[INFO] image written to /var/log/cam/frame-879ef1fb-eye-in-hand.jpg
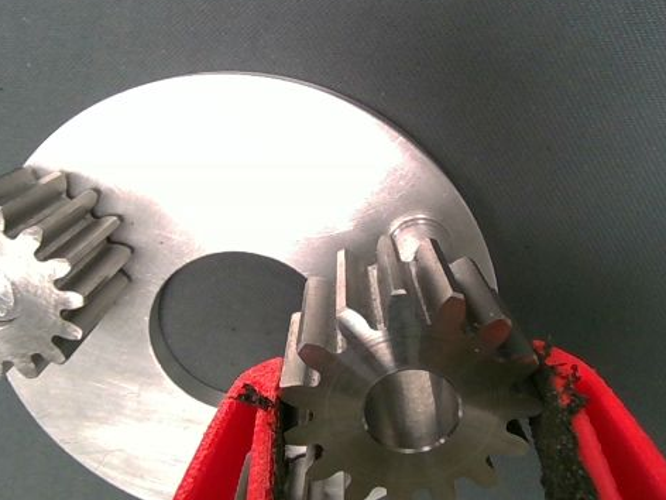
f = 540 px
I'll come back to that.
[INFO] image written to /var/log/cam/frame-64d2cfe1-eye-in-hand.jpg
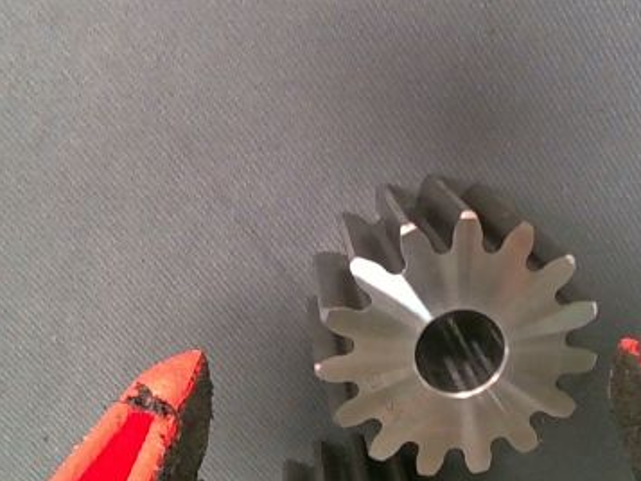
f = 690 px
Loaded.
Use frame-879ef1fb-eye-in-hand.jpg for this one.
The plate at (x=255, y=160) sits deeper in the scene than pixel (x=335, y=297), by three centimetres.
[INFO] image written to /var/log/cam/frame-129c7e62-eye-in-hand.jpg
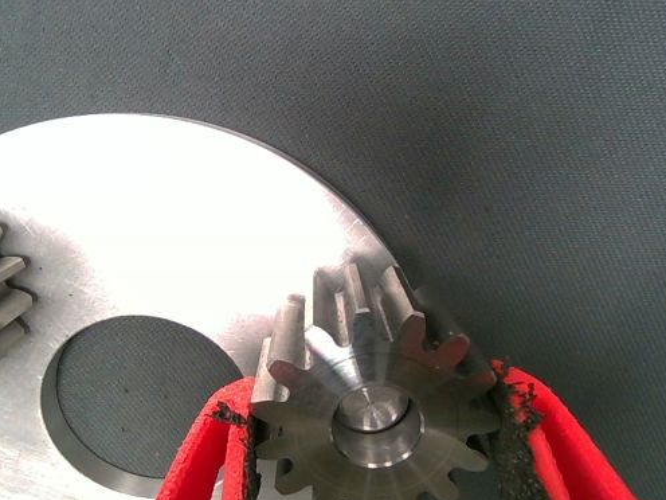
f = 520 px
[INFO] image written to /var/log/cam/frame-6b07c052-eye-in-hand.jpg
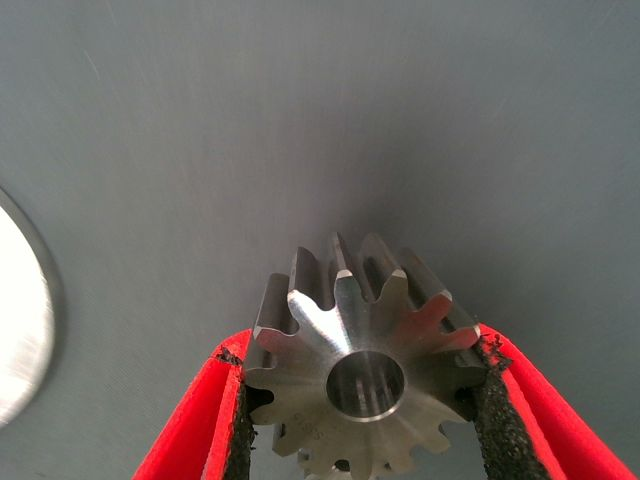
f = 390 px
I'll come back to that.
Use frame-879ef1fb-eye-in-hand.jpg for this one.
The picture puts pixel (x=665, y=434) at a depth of sixteen centimetres.
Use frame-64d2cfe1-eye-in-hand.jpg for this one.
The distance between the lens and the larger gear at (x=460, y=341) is twelve centimetres.
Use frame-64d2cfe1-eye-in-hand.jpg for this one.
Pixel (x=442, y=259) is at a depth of eleven centimetres.
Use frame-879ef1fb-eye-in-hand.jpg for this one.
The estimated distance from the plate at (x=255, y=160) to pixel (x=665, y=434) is fifteen centimetres.
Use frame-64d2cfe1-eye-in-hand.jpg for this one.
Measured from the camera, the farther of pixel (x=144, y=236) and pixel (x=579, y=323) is pixel (x=144, y=236).
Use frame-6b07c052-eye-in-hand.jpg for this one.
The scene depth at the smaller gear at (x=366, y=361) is eight centimetres.
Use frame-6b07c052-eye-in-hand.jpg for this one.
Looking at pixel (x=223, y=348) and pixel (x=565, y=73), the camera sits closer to pixel (x=223, y=348).
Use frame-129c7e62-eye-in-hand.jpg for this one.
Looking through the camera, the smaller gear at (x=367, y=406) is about nine centimetres away.
